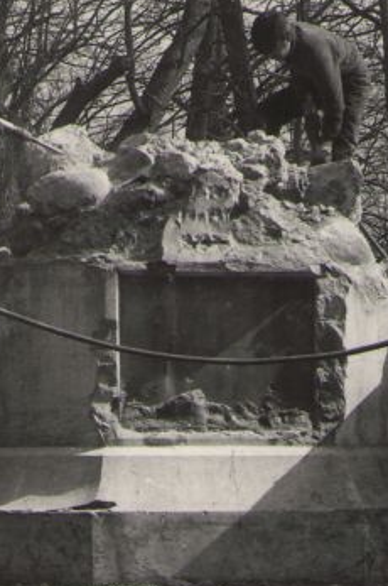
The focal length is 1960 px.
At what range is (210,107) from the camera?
19982 millimetres

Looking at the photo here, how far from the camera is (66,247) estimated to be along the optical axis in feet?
34.5

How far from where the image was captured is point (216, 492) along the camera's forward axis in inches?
393

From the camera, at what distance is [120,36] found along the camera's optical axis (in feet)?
69.1

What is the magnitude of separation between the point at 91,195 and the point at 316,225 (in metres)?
1.28

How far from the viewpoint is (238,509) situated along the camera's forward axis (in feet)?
32.7

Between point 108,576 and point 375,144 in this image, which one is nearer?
point 108,576

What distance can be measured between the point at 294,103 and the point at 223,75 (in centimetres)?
820

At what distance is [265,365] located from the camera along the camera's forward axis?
10410 mm

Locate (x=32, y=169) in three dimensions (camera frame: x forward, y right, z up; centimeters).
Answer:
(1113, -92, 70)

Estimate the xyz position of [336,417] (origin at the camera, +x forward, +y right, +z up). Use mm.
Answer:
(10418, 759, -665)

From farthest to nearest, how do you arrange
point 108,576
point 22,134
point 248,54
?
point 248,54 → point 22,134 → point 108,576

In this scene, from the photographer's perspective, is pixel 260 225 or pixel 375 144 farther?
pixel 375 144

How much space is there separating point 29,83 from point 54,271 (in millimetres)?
10786

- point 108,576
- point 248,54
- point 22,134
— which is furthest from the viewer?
point 248,54

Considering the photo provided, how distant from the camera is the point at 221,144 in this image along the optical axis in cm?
1126

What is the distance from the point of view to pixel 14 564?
999cm

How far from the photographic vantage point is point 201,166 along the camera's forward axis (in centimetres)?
1062

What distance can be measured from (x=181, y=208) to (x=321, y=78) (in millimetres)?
1716

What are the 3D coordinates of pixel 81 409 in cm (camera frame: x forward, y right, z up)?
(1030, -59, -61)

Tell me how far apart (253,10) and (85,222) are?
1006 cm

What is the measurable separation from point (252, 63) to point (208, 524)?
10.7 m

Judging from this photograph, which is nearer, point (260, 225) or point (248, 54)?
point (260, 225)
